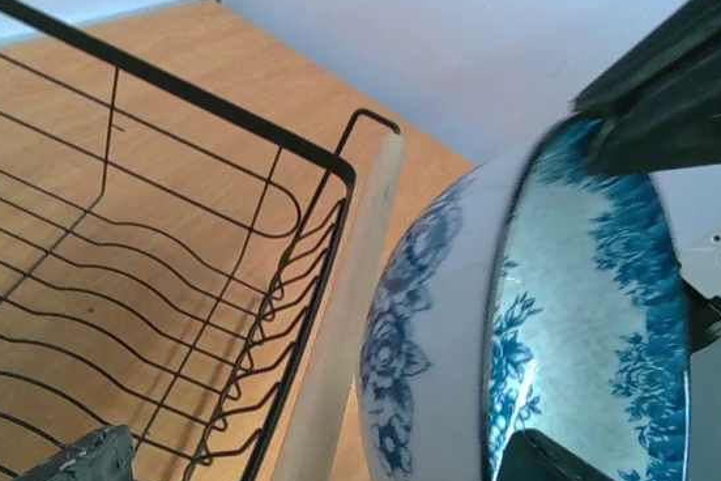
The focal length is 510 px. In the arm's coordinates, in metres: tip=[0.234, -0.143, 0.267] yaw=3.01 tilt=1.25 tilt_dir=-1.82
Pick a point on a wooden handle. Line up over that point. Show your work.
Wooden handle: at (329, 360)
Spot straight below the gripper: below the image
Gap right in the image ~ 0.028 m
Gap up in the image ~ 0.073 m
Image right, in the arm's axes = (cos(yaw), sin(yaw)) = (cos(3.01), sin(3.01)) = (-0.991, 0.131)
Image up, in the arm's axes = (-sin(yaw), cos(yaw)) = (-0.131, -0.991)
Move = gap right * image right + gap up * image up = 0.028 * (-0.991, 0.131) + 0.073 * (-0.131, -0.991) = (-0.037, -0.069) m
Goal = tip + move = (0.234, -0.143) + (-0.037, -0.069) = (0.197, -0.212) m
Distance to move = sqrt((-0.037)**2 + (-0.069)**2) = 0.078 m
Lined up before moving (within 0.02 m)? 0.078 >= 0.02, so no
